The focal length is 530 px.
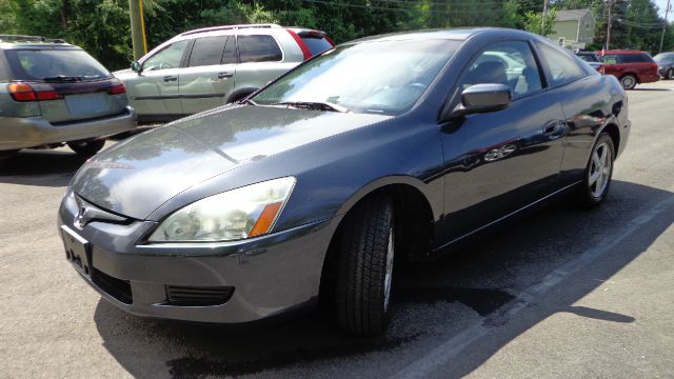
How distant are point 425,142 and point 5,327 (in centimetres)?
235

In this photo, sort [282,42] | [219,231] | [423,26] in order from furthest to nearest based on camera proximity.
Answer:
[423,26], [282,42], [219,231]

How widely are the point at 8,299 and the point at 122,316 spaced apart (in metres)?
0.76

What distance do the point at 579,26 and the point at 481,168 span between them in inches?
2911

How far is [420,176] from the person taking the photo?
2.63 meters

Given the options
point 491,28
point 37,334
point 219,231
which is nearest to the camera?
point 219,231

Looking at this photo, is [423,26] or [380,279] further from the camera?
[423,26]

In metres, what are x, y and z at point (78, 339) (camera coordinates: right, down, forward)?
(-1.26, 0.73, 2.61)

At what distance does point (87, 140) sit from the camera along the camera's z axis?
250 inches

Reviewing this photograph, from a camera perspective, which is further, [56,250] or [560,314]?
[56,250]

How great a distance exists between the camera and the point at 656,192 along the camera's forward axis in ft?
16.8

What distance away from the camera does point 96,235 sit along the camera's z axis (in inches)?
89.9

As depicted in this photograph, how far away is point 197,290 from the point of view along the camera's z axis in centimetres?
215

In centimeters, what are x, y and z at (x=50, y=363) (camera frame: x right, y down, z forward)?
(-130, 79, 242)

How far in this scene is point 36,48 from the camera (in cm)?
618

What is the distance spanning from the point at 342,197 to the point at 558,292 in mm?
1567

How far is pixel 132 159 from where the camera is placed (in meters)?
2.65

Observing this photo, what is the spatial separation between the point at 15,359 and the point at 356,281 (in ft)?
5.28

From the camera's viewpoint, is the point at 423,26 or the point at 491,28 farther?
the point at 423,26

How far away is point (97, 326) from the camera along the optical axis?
2729 millimetres

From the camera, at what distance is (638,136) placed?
8.37 metres

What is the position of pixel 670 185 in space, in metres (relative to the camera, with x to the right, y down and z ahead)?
(3.35, -0.04, 5.37)

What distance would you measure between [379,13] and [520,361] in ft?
92.3
